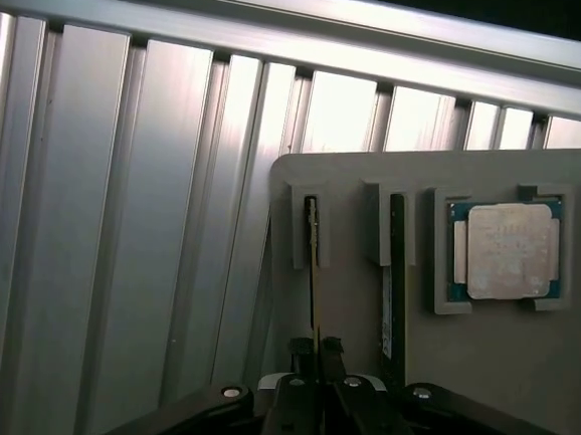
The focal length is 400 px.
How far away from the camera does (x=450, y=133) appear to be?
19.5 cm

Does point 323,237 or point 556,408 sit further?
point 556,408

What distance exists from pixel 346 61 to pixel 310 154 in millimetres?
49

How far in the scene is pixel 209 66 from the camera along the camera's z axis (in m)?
0.19

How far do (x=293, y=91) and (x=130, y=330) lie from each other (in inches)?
5.56

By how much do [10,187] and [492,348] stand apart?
247 millimetres

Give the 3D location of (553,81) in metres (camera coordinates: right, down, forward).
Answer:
(0.131, -0.068, 0.196)

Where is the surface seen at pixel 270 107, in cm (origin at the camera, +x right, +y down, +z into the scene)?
(-0.9, -5.3, 19.0)

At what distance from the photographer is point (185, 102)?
0.19 metres

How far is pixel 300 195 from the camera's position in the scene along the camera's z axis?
0.536 ft

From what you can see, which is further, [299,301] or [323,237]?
[299,301]

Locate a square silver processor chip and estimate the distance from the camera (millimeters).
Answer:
(511, 250), 177 millimeters

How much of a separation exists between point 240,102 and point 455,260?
12.4cm

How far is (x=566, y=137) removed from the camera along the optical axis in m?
0.20

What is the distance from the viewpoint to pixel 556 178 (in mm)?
191

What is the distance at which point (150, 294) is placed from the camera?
19.3 cm

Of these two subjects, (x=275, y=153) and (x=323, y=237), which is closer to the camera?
(x=323, y=237)

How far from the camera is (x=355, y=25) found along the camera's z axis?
18.8cm
